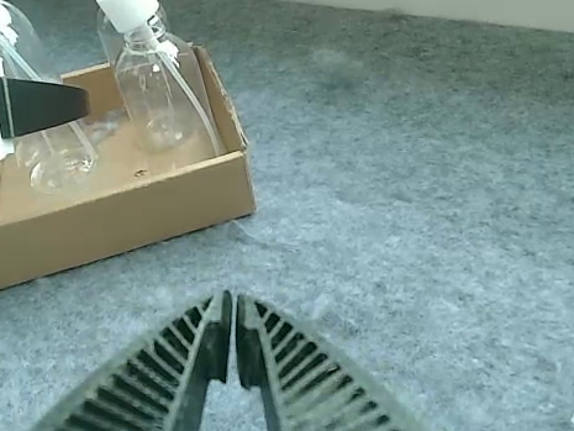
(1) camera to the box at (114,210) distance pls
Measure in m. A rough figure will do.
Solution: Around 0.28 m.
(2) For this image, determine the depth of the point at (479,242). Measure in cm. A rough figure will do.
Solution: Approximately 27 cm.
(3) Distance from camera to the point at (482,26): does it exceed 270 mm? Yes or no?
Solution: yes
